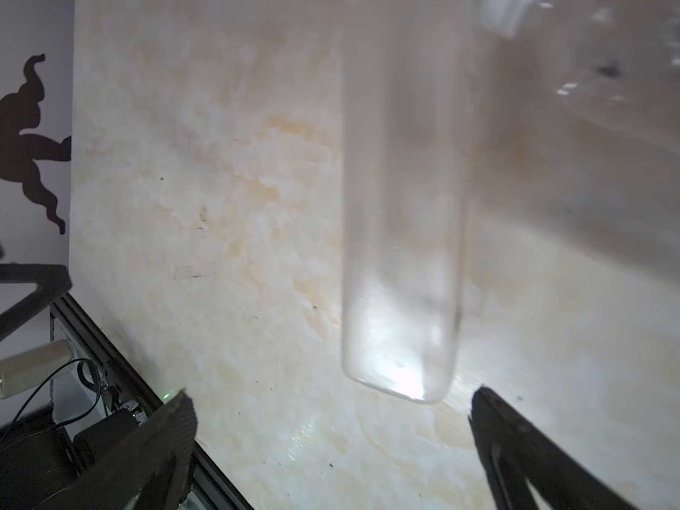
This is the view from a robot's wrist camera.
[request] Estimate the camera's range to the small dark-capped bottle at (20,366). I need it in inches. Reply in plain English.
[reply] The distance between the lens and the small dark-capped bottle at (20,366) is 16.5 in.
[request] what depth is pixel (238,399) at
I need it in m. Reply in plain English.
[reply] Pixel (238,399) lies at roughly 0.288 m from the camera.
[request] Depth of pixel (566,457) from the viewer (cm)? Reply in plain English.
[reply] Relative to the camera, pixel (566,457) sits at a depth of 6.8 cm.
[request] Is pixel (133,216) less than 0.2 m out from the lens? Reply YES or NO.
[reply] NO.
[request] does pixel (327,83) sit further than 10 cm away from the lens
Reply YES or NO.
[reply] YES.
